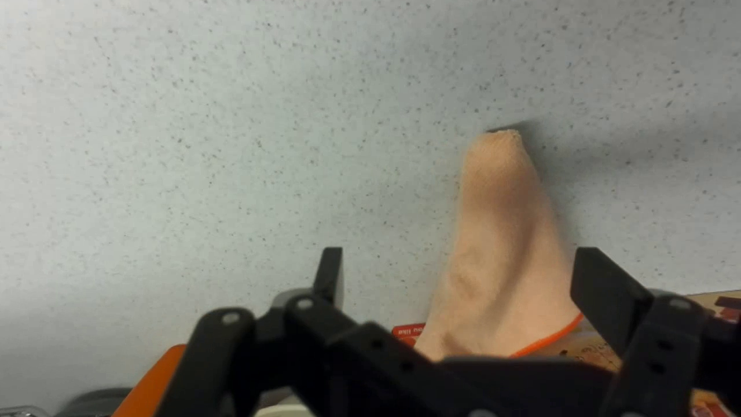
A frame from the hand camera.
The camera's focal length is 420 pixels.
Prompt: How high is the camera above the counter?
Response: 23 cm

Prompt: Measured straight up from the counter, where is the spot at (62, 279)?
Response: 0 cm

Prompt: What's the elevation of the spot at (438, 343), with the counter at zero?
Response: 3 cm

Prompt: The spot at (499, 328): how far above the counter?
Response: 4 cm

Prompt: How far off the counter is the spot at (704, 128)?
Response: 0 cm

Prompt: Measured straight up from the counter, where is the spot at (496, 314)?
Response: 4 cm

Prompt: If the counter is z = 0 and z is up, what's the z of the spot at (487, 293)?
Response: 4 cm

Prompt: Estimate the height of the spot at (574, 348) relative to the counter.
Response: 4 cm

